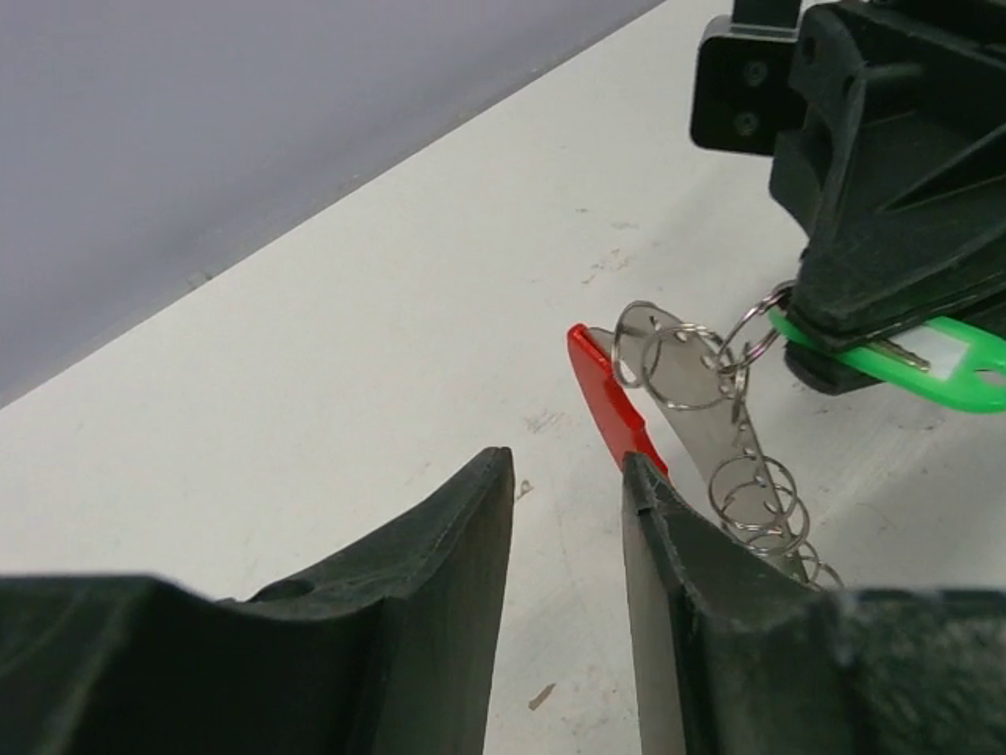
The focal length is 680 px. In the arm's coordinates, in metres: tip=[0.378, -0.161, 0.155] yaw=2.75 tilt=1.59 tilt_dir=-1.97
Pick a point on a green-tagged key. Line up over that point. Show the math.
Green-tagged key: pixel (947, 360)
Going straight down, the gripper lands at: (623, 675)
Offset right in the image ≈ 0.072 m
Offset up in the image ≈ -0.003 m
Image right, in the arm's axes = (cos(yaw), sin(yaw)) = (cos(2.75), sin(2.75)) = (-0.924, 0.382)
Image up, in the arm's axes = (-sin(yaw), cos(yaw)) = (-0.382, -0.924)
Move = offset right × image right + offset up × image up = 0.072 × (-0.924, 0.382) + (-0.003) × (-0.382, -0.924) = (-0.065, 0.030) m
Goal = tip + move = (0.378, -0.161) + (-0.065, 0.030) = (0.313, -0.131) m
Length of the move = √((-0.065)² + 0.030²) = 0.072 m
Lined up before the move (within 0.02 m)? 0.072 ≥ 0.02, so no
